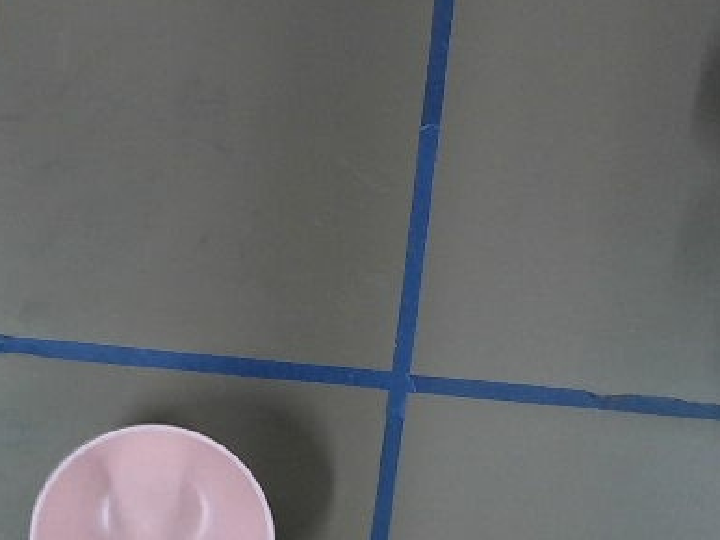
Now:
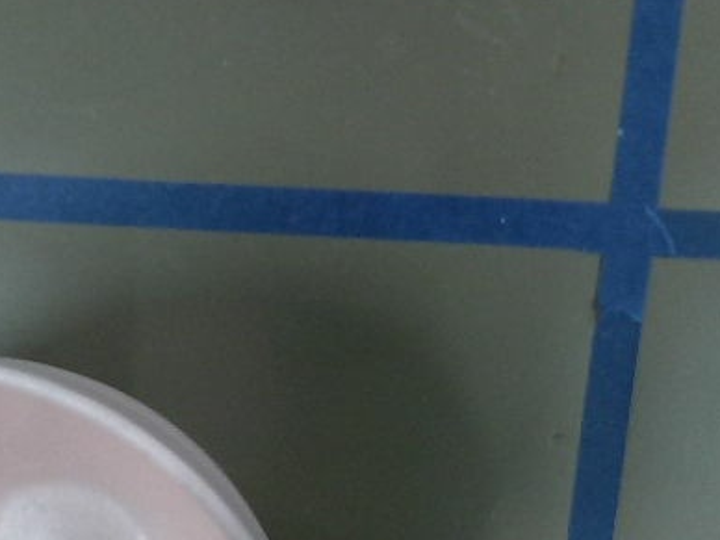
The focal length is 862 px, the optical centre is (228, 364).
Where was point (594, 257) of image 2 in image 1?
[387, 391]
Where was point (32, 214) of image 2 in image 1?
[167, 366]
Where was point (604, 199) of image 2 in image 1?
[391, 369]
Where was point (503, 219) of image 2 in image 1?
[353, 375]
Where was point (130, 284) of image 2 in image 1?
[205, 395]
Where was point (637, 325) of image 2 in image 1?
[404, 418]
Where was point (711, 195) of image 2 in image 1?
[431, 369]
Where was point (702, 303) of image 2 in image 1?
[428, 410]
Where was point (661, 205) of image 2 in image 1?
[412, 372]
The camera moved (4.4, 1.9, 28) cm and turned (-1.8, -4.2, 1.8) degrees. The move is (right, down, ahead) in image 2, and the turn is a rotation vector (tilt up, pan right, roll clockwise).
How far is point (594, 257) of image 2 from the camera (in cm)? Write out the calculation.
Match in image 1: (387, 391)
Lens distortion: small
Without the rotation = (387, 391) rotated by (1.8, 4.2, -1.8) degrees = (454, 358)
Parallax in x = 454 - 594 = -140 px
Pixels from centre = 454 - 228 = 226 px
Depth = (focal length · move right - pixels from centre · move ahead) / parallax = (862 · 4.4 - 226 · 28) / (-140) = (3792.8 - 6328) / (-140) = -2535.2 / (-140) = 18.1 cm
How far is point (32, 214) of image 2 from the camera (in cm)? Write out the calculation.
Match in image 1: (167, 366)
Lens distortion: small
Without the rotation = (167, 366) rotated by (1.8, 4.2, -1.8) degrees = (230, 340)
Parallax in x = 230 - 32 = 198 px
Pixels from centre = 230 - 228 = 2 px
Depth = (focal length · move right - pixels from centre · move ahead) / parallax = (862 · 4.4 - 2 · 28) / 198 = (3792.8 - 56) / 198 = 3736.8 / 198 = 18.9 cm
